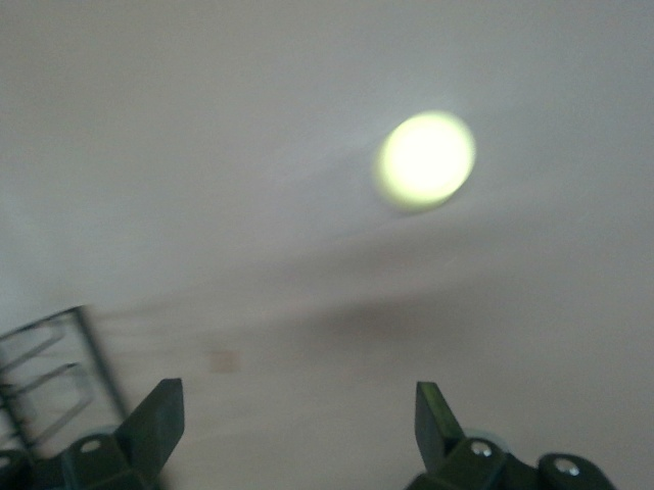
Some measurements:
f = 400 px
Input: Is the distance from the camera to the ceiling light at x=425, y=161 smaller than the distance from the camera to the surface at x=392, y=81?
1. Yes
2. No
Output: 1.
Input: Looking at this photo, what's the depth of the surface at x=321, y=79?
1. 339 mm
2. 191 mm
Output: 1.
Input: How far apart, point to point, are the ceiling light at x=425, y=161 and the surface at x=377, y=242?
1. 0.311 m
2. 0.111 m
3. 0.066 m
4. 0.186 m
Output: 2.
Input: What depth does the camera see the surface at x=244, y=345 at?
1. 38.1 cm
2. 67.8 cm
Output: 1.
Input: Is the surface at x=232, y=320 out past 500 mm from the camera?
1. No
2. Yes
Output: 1.
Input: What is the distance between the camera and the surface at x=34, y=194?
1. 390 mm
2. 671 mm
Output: 1.
